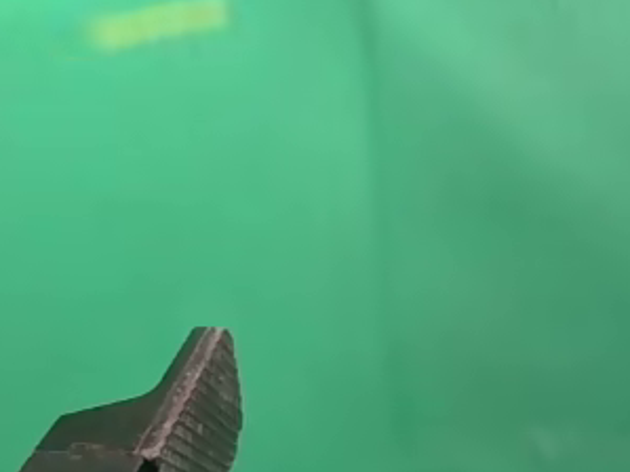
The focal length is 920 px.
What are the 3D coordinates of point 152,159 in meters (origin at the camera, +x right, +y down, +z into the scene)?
(-0.053, -0.026, 0.331)

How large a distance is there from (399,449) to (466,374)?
0.03 metres

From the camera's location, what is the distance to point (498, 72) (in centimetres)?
31.5

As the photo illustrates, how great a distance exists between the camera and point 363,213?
0.30m

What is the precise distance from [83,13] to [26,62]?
2.8 centimetres

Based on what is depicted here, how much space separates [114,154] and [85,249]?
36 mm

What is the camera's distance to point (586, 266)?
10.83 inches

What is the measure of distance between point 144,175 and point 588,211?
5.92 inches

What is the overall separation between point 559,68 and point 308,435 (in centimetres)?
14.9

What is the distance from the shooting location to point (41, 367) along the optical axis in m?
0.30

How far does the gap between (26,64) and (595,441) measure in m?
0.24

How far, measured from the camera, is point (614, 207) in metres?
0.28

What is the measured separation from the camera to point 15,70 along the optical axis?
360mm

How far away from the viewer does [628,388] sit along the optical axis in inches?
10.04

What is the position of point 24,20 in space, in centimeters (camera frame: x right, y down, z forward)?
(-10.5, -7.9, 37.1)

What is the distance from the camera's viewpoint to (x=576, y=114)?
30.0cm

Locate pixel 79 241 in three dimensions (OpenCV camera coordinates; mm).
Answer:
(-76, 2, 323)

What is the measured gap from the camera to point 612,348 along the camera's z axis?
0.26 meters
